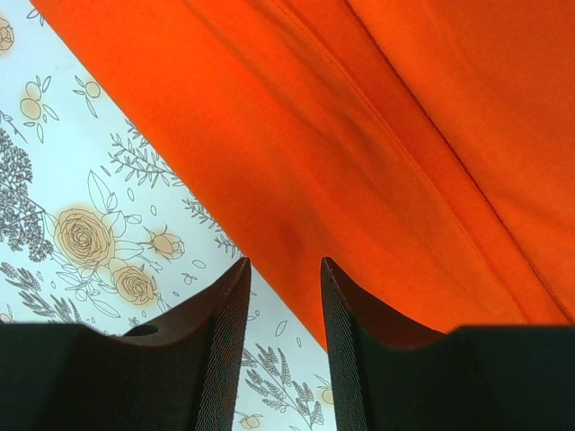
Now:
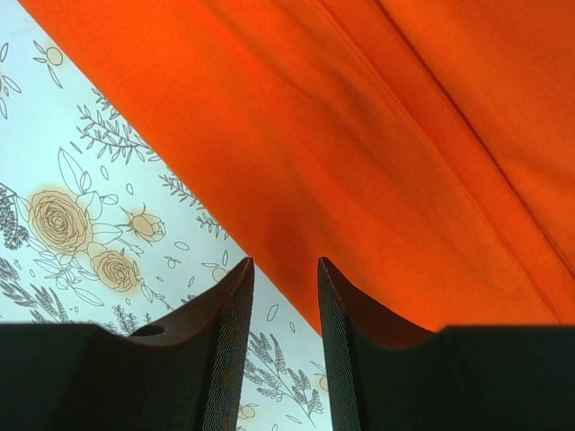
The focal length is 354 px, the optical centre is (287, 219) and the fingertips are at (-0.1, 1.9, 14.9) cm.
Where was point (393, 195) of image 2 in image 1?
[395, 225]
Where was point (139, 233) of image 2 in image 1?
[159, 251]
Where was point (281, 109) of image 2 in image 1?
[297, 145]
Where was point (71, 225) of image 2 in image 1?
[95, 241]
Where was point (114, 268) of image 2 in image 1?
[133, 282]
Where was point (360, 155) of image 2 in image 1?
[366, 189]
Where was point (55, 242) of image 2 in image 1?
[78, 257]
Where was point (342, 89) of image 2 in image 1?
[352, 131]
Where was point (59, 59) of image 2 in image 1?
[97, 92]
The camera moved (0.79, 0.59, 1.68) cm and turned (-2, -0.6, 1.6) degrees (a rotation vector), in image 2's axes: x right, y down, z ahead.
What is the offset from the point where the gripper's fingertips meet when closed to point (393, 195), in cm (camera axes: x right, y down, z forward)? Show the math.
Match in image 1: (395, 225)
Lens distortion: small
Without the rotation = (395, 225) rotated by (2, 0.6, -1.6) degrees = (399, 210)
Disparity in y = 210 - 195 = 15 px
Pixels from centre = 210 - 219 = -9 px
Depth = (focal length × move down - pixels from centre × move ahead) / disparity = (354 × 0.59 - (-9) × 1.68) / 15 = (208.86 - (-15.12)) / 15 = 223.98 / 15 = 14.9 cm
Right of the camera = (x - centre x) × depth / focal length = (393 - 287) × 14.9 / 354 = 4.5 cm
Down from the camera = (y - centre y) × depth / focal length = (195 - 219) × 14.9 / 354 = -1.0 cm
From the fingertips = (right, down, depth) - fingertips = (4.5, -1.0, 14.9) - (-0.1, 1.9, 14.9) = (4.6, -2.9, 0.0) cm
Is that point where the fingertips would close? no
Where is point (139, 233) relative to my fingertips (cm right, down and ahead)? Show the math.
Match in image 1: (159, 251)
Lens distortion: small
Without the rotation = (159, 251) rotated by (2, 0.6, -1.6) degrees = (164, 242)
Disparity in x = 164 - 139 = 25 px
Pixels from centre = 164 - 287 = -123 px
Depth = (focal length × move right - pixels from centre × move ahead) / disparity = (354 × 0.79 - (-123) × 1.68) / 25 = (279.66 - (-206.64)) / 25 = 486.3 / 25 = 19.5 cm
Right of the camera = (x - centre x) × depth / focal length = (139 - 287) × 19.5 / 354 = -8.2 cm
Down from the camera = (y - centre y) × depth / focal length = (233 - 219) × 19.5 / 354 = 0.8 cm
From the fingertips = (right, down, depth) - fingertips = (-8.2, 0.8, 19.5) - (-0.1, 1.9, 14.9) = (-8.1, -1.1, 4.6) cm
Is that point where the fingertips would close? no
